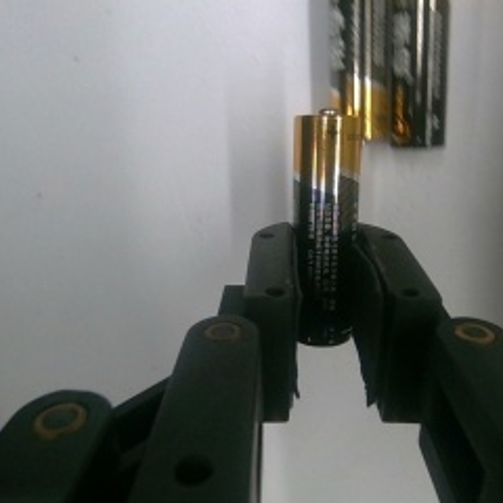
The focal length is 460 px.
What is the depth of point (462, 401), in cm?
6.2
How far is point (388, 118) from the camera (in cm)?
11.4
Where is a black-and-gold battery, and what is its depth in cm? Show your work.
Position in the image: (369, 105)
Edge pixels: (333, 70), (387, 69)
Apparent size = √((387 − 333)² + (70 − 69)²) = 54 px
Real size ≈ 1.3 cm
Distance from the camera = focal length × real size ÷ apparent size = 460 × 1.3 ÷ 54 = 11.1 cm
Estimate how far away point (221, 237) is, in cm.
13.0
